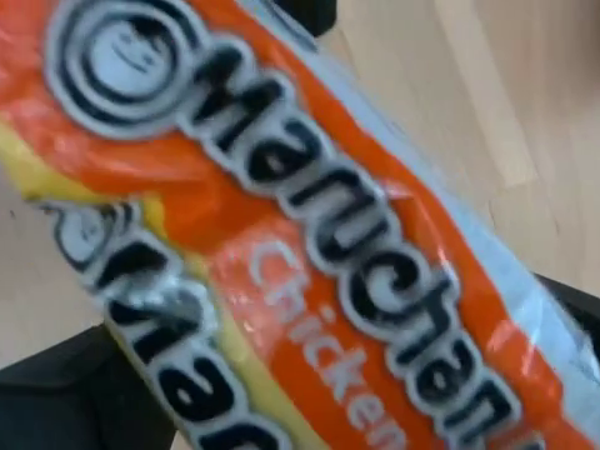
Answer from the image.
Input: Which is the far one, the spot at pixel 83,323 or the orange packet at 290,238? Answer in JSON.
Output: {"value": "spot at pixel 83,323"}
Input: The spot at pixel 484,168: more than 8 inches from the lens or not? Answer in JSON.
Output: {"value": false}
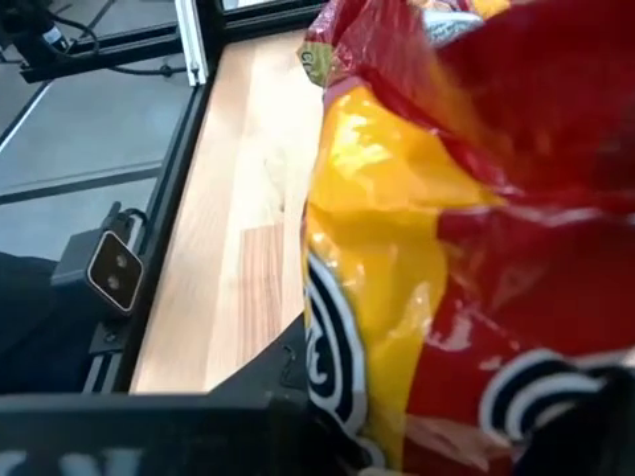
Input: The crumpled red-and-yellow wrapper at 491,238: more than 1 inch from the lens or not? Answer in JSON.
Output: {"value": true}
